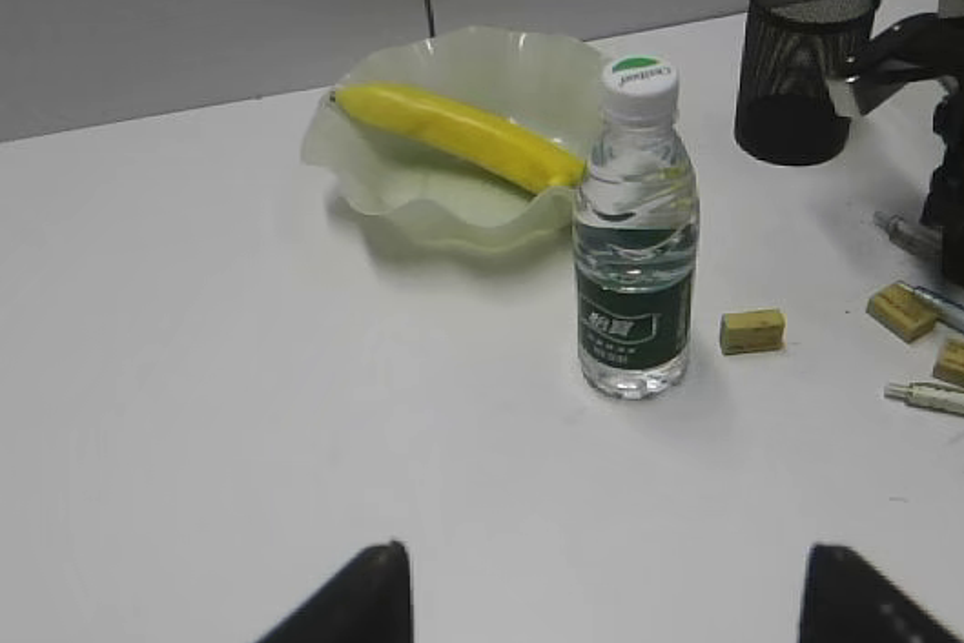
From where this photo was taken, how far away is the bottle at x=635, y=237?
39.1 cm
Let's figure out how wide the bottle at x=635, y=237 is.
5.6 cm
